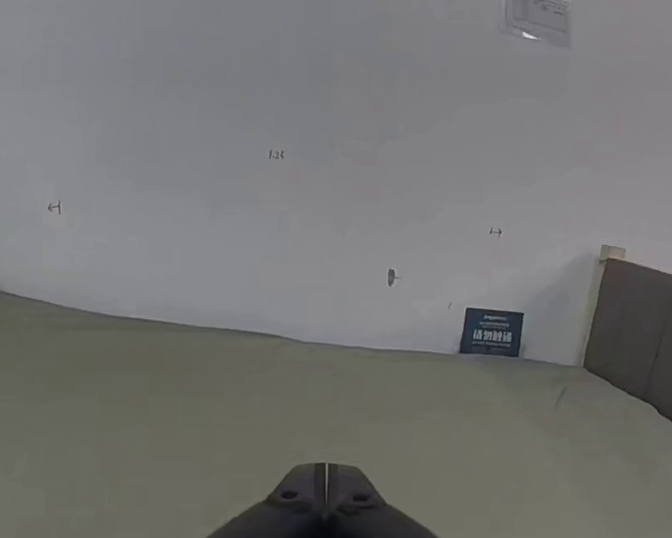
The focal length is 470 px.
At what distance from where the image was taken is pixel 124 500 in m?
0.49

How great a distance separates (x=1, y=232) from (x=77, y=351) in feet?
2.06

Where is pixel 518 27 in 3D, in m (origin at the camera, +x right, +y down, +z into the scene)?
(0.513, -0.674, 1.142)

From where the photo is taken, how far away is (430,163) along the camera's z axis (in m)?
1.20

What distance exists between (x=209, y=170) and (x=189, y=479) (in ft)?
2.76

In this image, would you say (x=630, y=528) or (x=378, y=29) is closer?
(x=630, y=528)

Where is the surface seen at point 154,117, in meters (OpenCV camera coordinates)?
(-0.489, -0.409, 1.166)

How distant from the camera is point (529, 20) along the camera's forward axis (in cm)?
113.8

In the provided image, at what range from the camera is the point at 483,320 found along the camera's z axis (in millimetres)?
1264

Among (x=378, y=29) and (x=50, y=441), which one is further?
(x=378, y=29)

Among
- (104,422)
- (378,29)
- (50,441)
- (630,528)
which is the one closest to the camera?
(630,528)

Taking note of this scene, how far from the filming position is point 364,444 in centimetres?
71.2

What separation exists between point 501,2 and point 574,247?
726 mm

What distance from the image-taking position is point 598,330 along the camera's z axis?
1141 millimetres

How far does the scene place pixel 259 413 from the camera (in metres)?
0.78

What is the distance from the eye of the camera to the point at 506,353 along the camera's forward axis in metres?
1.28

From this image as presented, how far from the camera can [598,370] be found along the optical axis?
109.8cm

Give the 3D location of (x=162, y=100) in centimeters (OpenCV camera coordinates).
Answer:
(-46.8, -45.3, 116.0)

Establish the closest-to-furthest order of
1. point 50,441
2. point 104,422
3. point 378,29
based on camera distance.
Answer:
point 50,441
point 104,422
point 378,29

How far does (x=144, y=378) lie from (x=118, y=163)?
2.132 feet

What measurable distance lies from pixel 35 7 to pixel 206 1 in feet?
1.86

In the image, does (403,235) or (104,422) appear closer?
(104,422)

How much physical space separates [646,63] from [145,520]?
5.364 ft
